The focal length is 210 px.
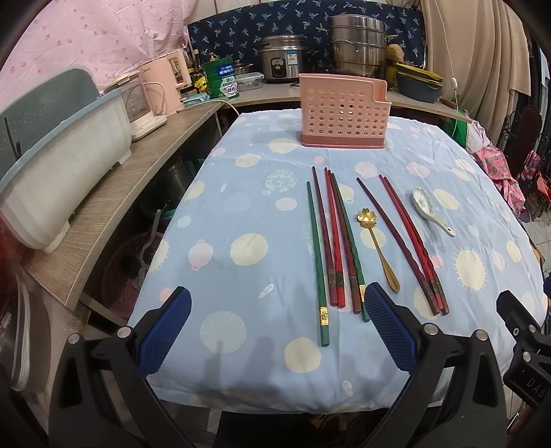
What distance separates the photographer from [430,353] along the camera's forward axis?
49 mm

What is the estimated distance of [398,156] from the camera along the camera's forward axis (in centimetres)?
36.6

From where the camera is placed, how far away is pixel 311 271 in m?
0.226

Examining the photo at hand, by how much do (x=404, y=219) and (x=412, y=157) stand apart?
20.0 cm

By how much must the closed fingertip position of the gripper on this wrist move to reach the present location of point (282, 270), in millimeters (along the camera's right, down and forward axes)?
(7, 17, 100)

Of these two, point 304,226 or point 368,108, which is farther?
point 368,108

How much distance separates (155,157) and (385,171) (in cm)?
45.4

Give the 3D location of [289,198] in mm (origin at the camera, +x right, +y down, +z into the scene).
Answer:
(19, -36, 308)

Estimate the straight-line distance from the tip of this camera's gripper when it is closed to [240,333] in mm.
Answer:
97

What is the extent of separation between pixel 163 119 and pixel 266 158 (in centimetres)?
43.2

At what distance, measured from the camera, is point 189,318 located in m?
0.198

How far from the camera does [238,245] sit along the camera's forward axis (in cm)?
25.9

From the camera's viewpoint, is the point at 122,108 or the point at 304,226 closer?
the point at 304,226

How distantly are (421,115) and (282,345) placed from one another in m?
1.014

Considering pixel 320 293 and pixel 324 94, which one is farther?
pixel 324 94

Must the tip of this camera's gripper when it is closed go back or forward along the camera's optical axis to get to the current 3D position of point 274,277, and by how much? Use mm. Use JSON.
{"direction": "forward", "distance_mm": 94}

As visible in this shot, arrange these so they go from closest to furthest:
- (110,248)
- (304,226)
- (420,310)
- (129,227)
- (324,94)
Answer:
(420,310) < (304,226) < (324,94) < (110,248) < (129,227)

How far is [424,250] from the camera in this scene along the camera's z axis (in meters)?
0.217

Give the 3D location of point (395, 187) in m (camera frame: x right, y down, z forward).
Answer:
(0.194, -0.058, 0.304)

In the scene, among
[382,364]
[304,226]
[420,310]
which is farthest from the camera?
[304,226]

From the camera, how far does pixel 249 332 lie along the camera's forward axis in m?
0.186

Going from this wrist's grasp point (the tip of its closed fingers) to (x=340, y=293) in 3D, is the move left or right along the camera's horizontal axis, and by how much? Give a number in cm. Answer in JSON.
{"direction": "right", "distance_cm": 6.6}

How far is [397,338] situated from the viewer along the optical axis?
69 millimetres

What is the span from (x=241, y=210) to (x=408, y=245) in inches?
9.19

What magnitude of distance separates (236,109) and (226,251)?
0.666 meters

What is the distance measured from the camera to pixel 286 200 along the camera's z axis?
0.307m

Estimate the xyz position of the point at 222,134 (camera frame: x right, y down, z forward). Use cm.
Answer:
(-22.7, -37.3, 81.6)
